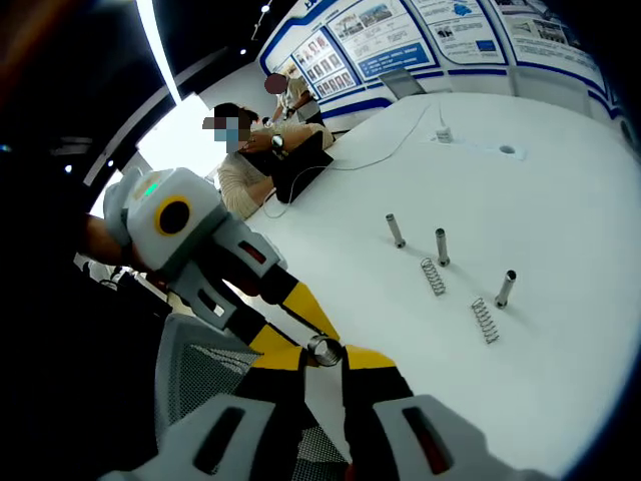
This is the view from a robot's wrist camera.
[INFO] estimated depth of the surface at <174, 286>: 12.8 centimetres
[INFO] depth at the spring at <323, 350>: 11.8 centimetres
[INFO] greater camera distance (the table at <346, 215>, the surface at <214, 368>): the table at <346, 215>
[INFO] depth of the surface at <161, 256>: 10.8 centimetres
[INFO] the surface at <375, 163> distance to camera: 51.3 centimetres
